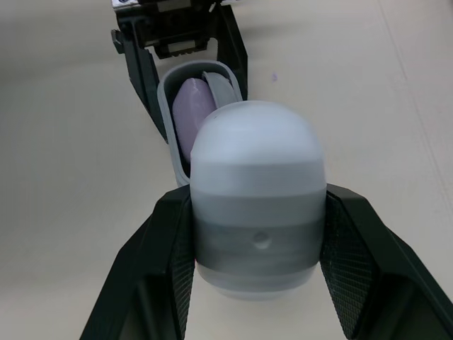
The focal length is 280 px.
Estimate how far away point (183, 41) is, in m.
0.19
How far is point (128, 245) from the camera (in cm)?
6.5
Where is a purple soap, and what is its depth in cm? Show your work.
Pixel: (194, 104)
Edges: (177, 139), (205, 82)
Span in the image = sqrt((205 - 177)**2 + (139 - 82)**2) = 64 px
Actual span ~ 3.5 cm
Distance = focal length * actual span / span in the image = 280 * 3.5 / 64 = 15.3 cm
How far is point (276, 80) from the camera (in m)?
0.21
